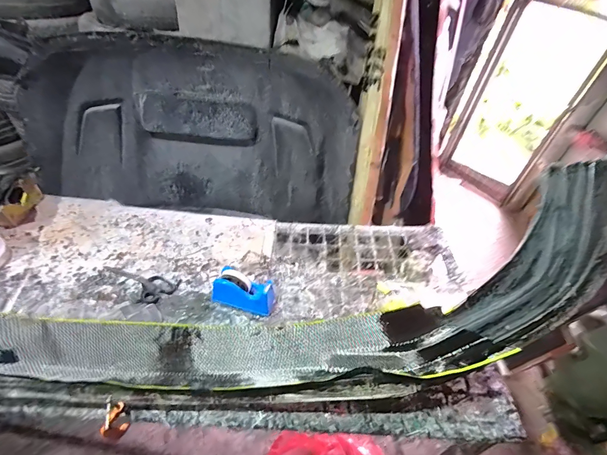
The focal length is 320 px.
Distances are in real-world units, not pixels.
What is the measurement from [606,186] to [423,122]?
1.19 m

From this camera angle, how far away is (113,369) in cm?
70.2

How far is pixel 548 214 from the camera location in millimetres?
718

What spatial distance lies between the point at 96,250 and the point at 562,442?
2064 millimetres

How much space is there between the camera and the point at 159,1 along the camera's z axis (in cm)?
170.6

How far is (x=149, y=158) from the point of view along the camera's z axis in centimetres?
183.8

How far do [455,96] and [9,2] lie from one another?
2.91 m

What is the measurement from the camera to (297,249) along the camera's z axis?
1042mm

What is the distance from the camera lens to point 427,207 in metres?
1.93

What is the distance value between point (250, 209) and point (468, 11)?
75.21 inches

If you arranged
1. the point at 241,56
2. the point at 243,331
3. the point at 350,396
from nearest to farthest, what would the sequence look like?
the point at 350,396 → the point at 243,331 → the point at 241,56

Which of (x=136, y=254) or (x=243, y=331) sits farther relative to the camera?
(x=136, y=254)

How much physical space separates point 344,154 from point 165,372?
4.278 feet

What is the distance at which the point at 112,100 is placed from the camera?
5.519 feet

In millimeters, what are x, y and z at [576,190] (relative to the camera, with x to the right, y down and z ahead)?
(586, -79, 682)

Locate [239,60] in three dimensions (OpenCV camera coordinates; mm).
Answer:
(-298, -779, 1481)

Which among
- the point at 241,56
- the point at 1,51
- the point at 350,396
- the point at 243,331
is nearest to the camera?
the point at 350,396

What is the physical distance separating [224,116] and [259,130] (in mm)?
192

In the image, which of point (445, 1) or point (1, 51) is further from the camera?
point (1, 51)

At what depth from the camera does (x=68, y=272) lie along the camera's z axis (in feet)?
3.12

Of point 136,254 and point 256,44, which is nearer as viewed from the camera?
point 136,254

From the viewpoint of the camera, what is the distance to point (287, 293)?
913 mm

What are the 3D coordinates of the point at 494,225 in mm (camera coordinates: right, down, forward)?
(1525, -19, 2529)
